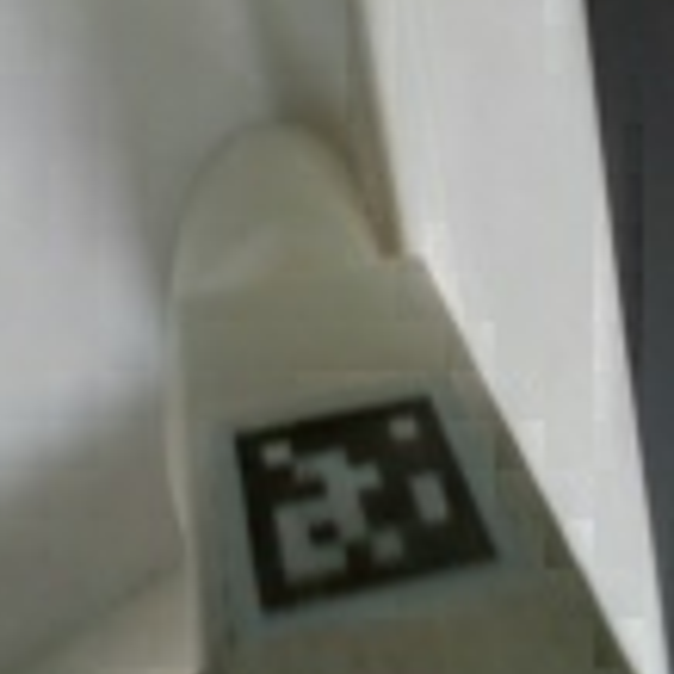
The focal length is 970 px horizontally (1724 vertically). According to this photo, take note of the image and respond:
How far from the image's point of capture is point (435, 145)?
122 mm

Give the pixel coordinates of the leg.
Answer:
(349, 510)

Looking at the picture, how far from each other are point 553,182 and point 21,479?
3.37 inches

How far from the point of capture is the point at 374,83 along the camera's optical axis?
0.121 m

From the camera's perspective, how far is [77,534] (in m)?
0.157

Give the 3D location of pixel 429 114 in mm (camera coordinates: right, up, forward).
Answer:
(12, 16, 121)

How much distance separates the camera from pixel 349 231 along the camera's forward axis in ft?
0.434

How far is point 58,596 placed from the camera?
15.9 centimetres

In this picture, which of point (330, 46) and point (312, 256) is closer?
point (312, 256)

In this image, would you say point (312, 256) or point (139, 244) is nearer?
point (312, 256)

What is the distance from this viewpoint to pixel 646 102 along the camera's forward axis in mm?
157

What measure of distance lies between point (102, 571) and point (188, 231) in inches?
1.49

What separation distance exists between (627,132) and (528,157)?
0.133 ft

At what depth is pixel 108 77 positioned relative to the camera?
0.142 meters

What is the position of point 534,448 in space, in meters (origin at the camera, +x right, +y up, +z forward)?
(0.027, -0.009, 0.134)

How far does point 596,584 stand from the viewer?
141 mm
